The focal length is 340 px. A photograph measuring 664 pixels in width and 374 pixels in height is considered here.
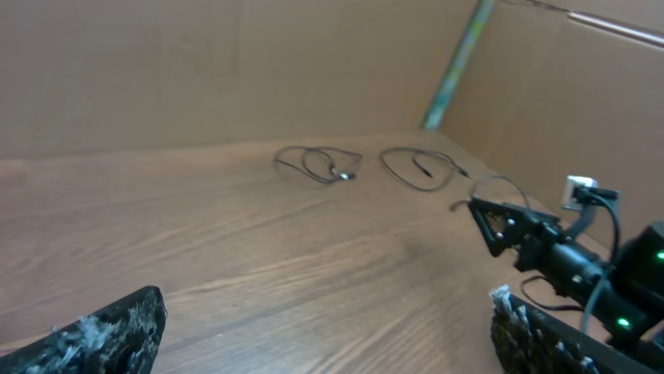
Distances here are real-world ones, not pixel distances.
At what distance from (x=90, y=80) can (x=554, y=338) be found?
726mm

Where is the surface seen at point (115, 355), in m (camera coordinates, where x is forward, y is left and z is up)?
(0.076, 0.049, -0.038)

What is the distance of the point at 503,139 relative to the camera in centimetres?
101.2

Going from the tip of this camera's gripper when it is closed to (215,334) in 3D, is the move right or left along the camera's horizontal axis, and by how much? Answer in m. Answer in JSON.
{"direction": "left", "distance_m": 0.149}

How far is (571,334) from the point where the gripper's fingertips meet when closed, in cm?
5.7

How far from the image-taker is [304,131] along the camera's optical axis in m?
0.91

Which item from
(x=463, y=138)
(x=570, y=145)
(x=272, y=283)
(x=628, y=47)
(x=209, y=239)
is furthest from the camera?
(x=463, y=138)

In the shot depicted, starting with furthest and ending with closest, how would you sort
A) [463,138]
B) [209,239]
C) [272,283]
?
[463,138]
[209,239]
[272,283]

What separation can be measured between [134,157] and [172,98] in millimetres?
140

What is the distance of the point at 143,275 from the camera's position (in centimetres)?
46.6

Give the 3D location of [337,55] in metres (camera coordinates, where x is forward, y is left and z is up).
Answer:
(0.818, -0.012, 0.322)

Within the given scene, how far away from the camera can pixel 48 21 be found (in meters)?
0.51

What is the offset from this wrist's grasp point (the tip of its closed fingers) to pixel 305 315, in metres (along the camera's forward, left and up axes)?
(0.386, 0.038, -0.148)

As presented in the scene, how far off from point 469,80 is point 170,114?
0.89 meters

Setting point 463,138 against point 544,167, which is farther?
point 463,138

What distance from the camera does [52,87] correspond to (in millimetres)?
558

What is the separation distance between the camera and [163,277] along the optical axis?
0.47 metres

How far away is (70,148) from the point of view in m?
0.63

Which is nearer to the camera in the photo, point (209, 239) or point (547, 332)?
point (547, 332)

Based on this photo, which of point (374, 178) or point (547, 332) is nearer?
point (547, 332)

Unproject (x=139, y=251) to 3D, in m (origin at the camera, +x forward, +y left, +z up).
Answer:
(0.495, 0.286, -0.094)

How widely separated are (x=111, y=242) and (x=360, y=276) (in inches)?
15.23

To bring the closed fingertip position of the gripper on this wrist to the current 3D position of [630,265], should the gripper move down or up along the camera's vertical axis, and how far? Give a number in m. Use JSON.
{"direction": "down", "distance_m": 0.045}

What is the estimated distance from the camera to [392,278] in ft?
1.89

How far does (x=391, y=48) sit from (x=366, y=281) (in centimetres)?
63.0

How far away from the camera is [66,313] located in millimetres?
401

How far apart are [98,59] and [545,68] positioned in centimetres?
103.1
